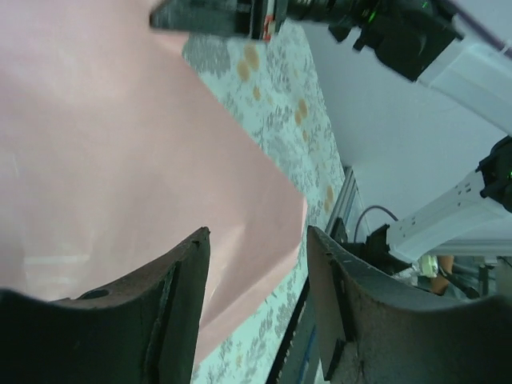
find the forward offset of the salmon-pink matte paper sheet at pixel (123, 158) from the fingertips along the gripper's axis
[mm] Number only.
104

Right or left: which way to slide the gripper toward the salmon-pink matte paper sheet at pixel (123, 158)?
left

